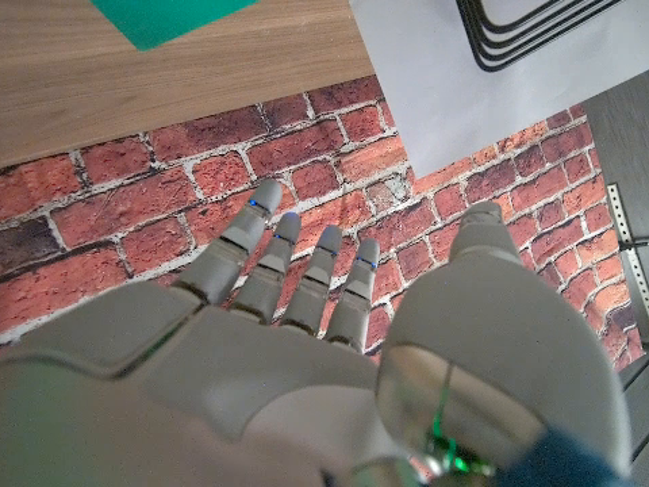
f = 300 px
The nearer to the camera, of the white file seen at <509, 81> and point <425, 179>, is the white file seen at <509, 81>.
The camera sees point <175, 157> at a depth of 0.501 metres.
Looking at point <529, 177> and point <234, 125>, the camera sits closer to point <234, 125>.
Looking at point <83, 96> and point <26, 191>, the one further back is point <26, 191>.
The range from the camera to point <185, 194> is 0.503 metres.
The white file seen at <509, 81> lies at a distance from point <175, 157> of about 0.469 metres.
